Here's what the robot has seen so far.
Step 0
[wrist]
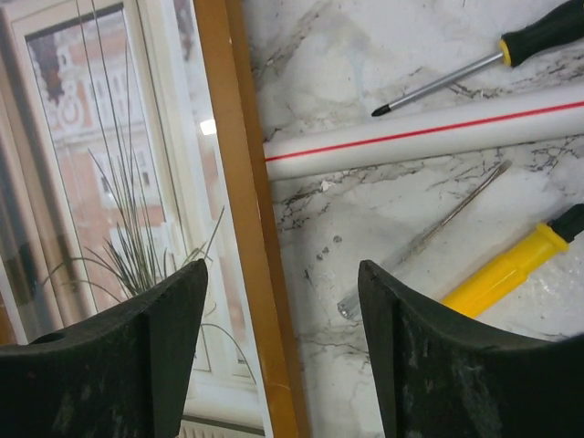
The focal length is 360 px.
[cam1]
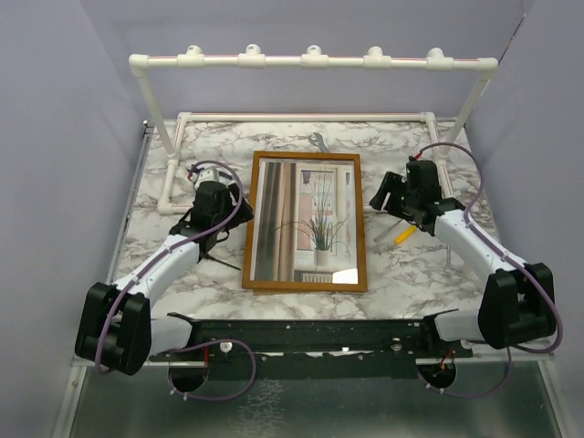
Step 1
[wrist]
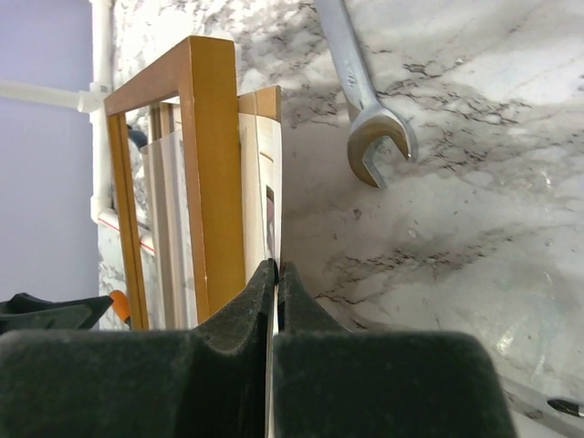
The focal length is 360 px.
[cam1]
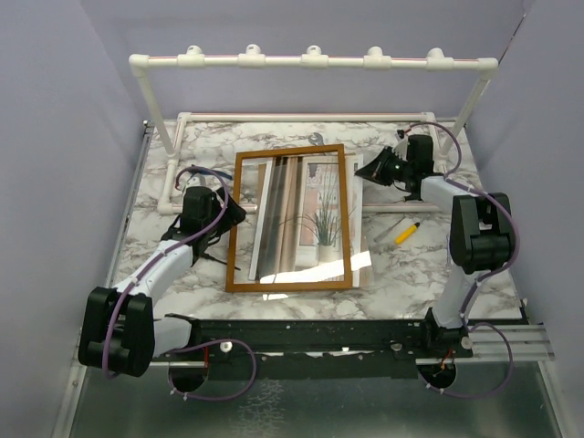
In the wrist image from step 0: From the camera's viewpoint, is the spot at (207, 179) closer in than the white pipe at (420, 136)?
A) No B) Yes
A) No
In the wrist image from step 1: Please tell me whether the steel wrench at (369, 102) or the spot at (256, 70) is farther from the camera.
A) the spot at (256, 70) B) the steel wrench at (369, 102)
A) the spot at (256, 70)
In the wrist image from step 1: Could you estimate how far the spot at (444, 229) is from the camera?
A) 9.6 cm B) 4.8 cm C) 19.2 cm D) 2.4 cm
C) 19.2 cm
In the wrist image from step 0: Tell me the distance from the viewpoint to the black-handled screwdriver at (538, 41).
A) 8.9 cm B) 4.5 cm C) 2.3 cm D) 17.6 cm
D) 17.6 cm
